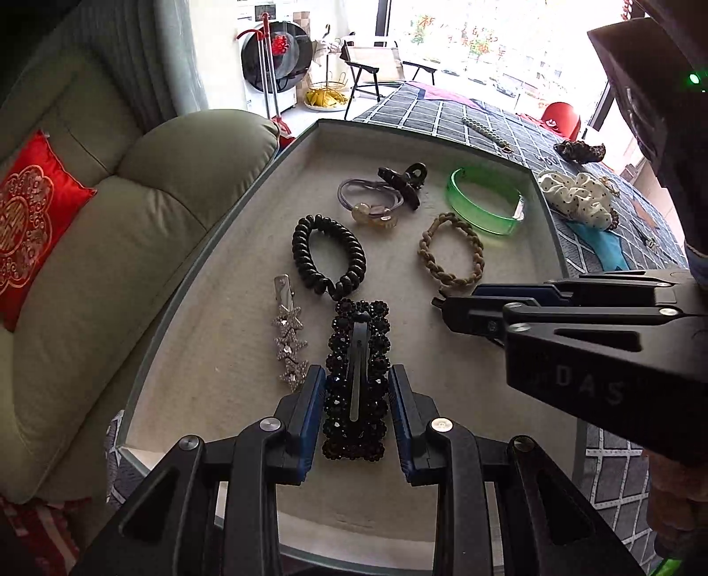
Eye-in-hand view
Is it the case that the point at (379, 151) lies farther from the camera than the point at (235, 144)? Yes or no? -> No.
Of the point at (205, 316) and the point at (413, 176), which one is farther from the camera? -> The point at (413, 176).
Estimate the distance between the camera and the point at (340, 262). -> 16.3cm.
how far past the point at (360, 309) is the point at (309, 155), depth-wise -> 7.0cm.
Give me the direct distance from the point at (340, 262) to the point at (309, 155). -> 11.7cm.
